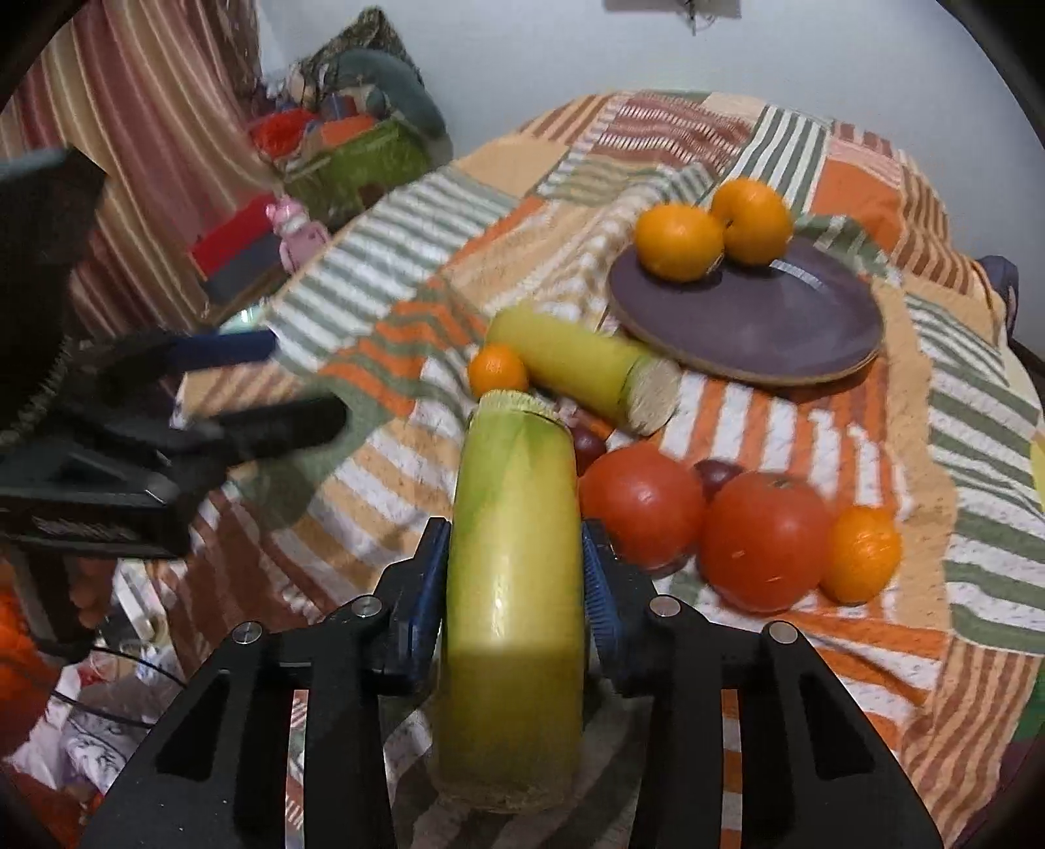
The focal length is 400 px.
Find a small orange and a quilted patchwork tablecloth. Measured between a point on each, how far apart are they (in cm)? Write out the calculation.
Small orange: at (498, 370), depth ≈ 19.7 cm
Quilted patchwork tablecloth: at (393, 275), depth ≈ 34.0 cm
Gap in the image plane ≈ 15.2 cm
Depth gap = 34.0 − 19.7 = 14.3 cm
Total distance = √(gap in the image plane² + depth gap²) = √(15.2² + 14.3²) = 20.9 cm
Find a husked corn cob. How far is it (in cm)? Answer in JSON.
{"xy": [513, 587], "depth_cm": 8.8}
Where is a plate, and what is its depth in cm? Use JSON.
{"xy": [783, 334], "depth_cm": 19.4}
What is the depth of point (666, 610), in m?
0.073
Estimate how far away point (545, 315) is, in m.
0.214
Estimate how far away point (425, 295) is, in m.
0.277
